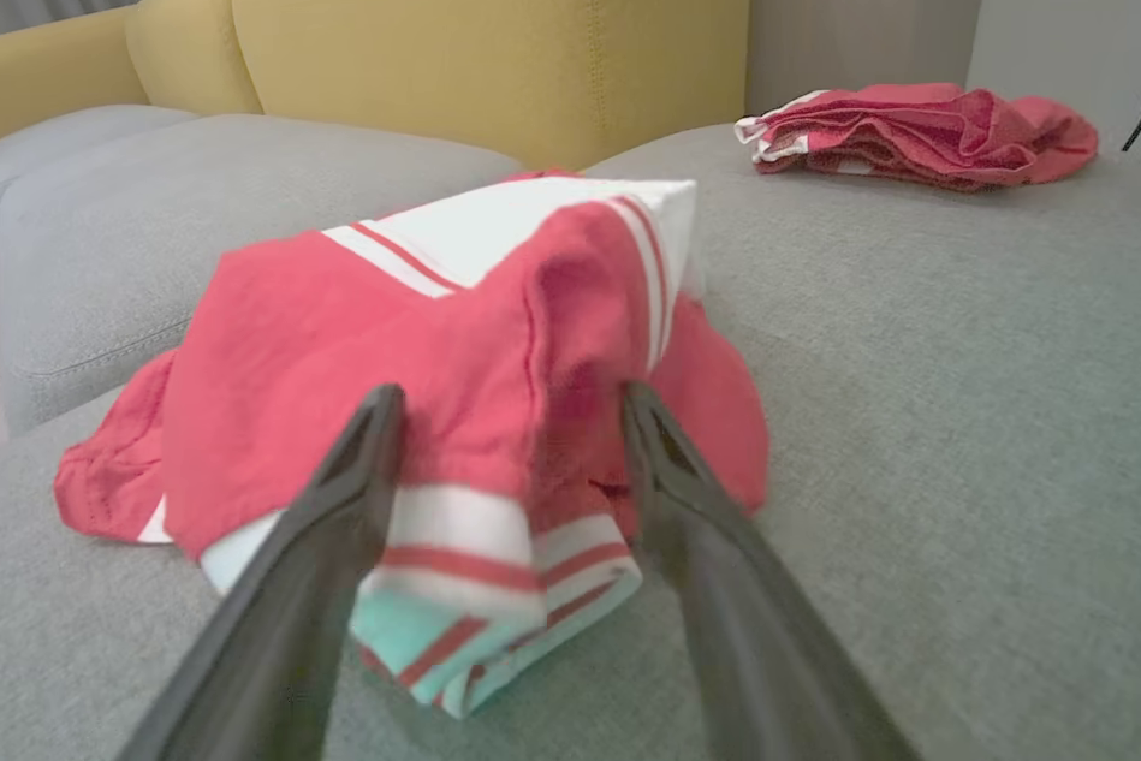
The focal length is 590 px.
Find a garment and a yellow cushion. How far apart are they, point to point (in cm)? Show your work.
Garment: pixel (927, 134), depth ≈ 31.0 cm
Yellow cushion: pixel (179, 29), depth ≈ 157.0 cm
Gap in the image plane ≈ 135.8 cm
Depth gap = 157.0 − 31.0 = 126.0 cm
Distance = √(gap in the image plane² + depth gap²) = √(135.8² + 126.0²) = 185.3 cm
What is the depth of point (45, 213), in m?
0.75
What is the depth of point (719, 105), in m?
0.74
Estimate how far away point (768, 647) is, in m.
0.06
